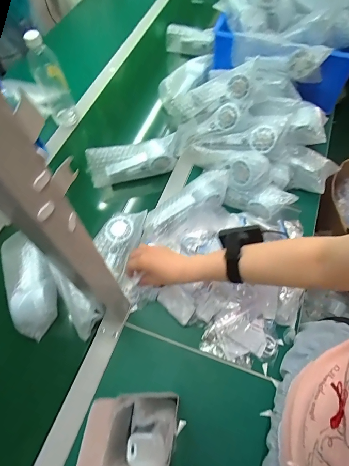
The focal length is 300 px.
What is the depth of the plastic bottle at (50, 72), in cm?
73.3
